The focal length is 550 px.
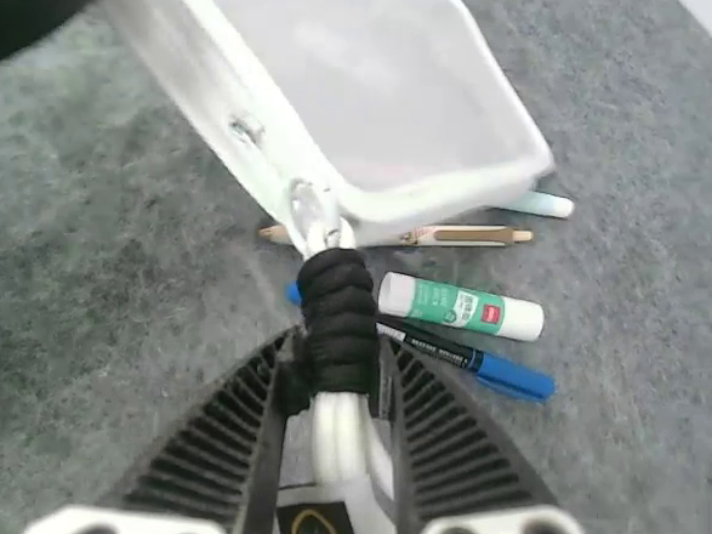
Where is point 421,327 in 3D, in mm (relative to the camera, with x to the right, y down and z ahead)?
(33, 30, 276)

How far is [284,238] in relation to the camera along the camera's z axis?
10.64 inches

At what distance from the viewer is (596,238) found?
1.040ft

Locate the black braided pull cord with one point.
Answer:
[335, 304]

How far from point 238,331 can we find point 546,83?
24.7 cm

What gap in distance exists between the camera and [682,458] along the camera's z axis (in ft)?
0.944

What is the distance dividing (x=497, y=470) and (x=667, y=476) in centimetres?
25.2

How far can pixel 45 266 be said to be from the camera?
0.246 metres

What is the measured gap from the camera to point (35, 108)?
0.266 m

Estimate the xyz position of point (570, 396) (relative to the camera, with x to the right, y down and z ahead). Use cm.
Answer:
(11.2, 6.7, 28.3)

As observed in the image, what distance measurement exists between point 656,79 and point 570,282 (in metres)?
0.176

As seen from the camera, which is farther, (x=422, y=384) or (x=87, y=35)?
(x=87, y=35)

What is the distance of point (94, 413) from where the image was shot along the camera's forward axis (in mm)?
232

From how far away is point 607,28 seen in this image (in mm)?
374

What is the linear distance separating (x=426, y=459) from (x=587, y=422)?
0.734 ft

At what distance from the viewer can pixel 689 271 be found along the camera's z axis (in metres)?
0.327

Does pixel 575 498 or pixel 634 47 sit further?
pixel 634 47

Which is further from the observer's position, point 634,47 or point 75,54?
point 634,47
